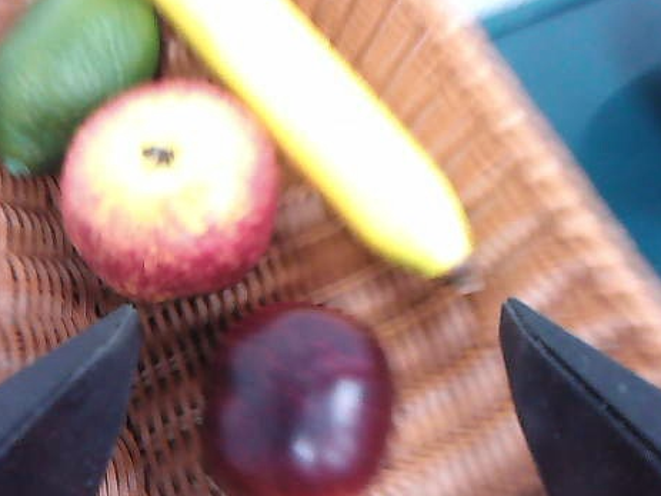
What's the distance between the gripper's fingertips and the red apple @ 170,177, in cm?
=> 8.8
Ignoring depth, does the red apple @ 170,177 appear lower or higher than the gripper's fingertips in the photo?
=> higher
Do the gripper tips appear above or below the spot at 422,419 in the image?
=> above
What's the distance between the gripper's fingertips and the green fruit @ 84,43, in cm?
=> 15.6
